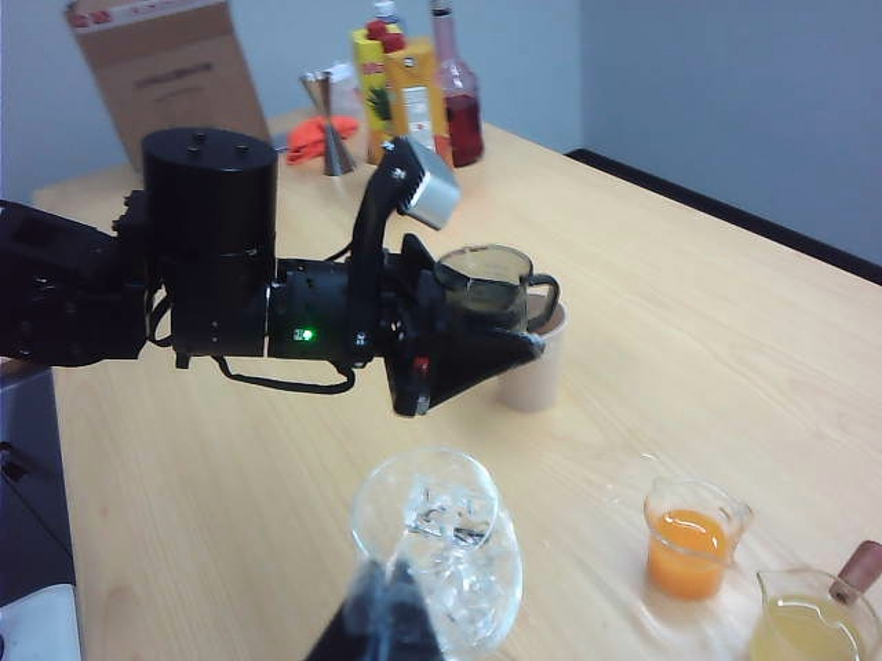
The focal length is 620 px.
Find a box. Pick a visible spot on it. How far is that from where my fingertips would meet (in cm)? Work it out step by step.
Where the fingertips would meet: pixel (390, 572), depth ~ 9.6 cm
Box: pixel (164, 61), depth ~ 94.2 cm
Ahead = object depth - fingertip depth = 94.2 - 9.6 = 84.6 cm
Right of the fingertips ~ -41.6 cm
Down from the fingertips ~ -43.7 cm
Distance = sqrt(ahead**2 + right**2 + down**2) = sqrt(84.6**2 + (-41.6)**2 + (-43.7)**2) = 103.9 cm
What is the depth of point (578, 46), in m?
2.330
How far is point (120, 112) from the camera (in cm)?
94.8
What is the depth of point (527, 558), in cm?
46.7
